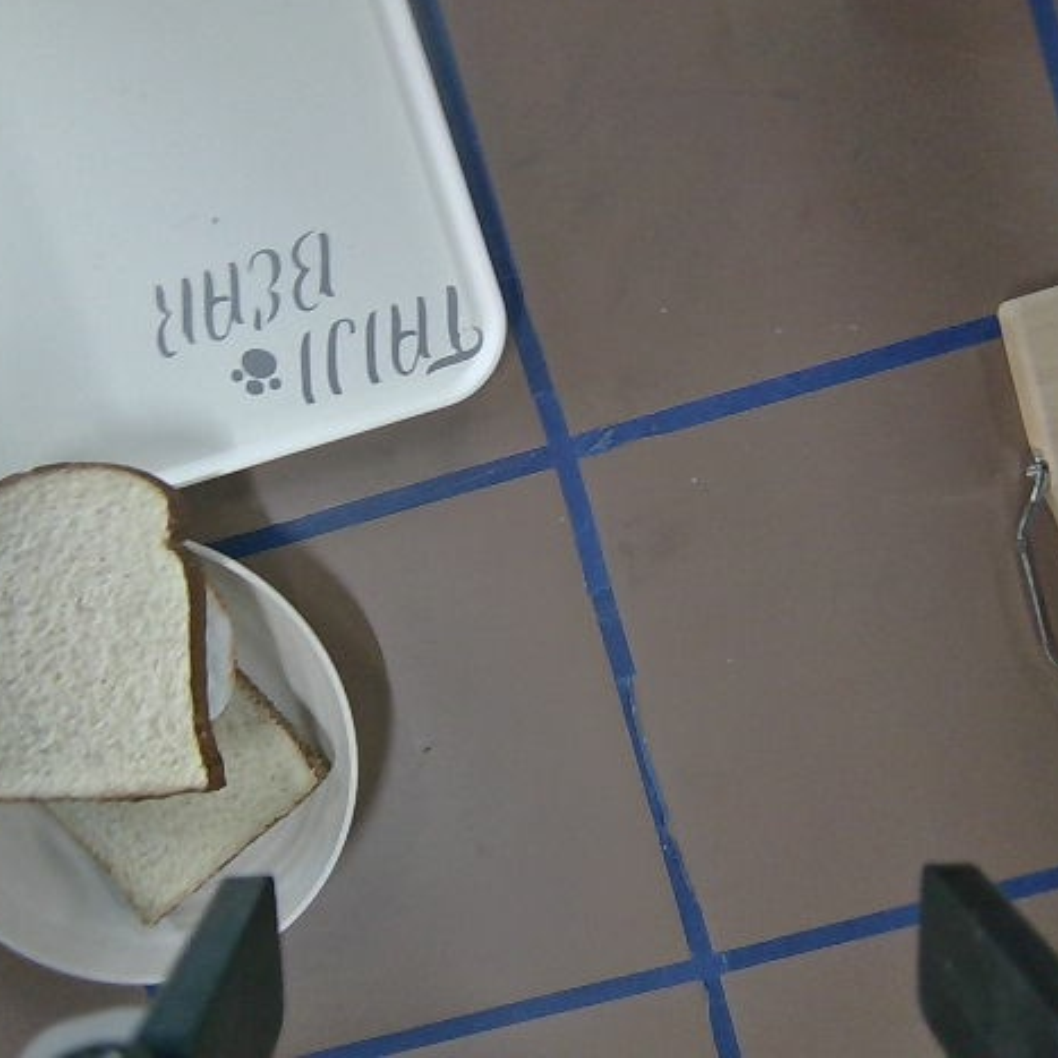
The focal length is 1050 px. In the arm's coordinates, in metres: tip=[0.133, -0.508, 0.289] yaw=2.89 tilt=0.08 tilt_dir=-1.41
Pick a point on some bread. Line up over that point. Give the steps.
Bread: at (80, 599)
Going straight down, the gripper lands at: (566, 618)
Error right in the image: about -0.192 m
Error up in the image: about 0.019 m
Image right, in the arm's axes = (cos(yaw), sin(yaw)) = (cos(2.89), sin(2.89)) = (-0.969, 0.249)
Image up, in the arm's axes = (-sin(yaw), cos(yaw)) = (-0.249, -0.969)
Move = error right * image right + error up * image up = -0.192 * (-0.969, 0.249) + 0.019 * (-0.249, -0.969) = (0.181, -0.066) m
Target = tip + move = (0.133, -0.508) + (0.181, -0.066) = (0.314, -0.574) m
Length of the move = sqrt(0.181^2 + (-0.066)^2) = 0.193 m
Lined up to begin with (within 0.02 m)? 0.193 >= 0.02, so no
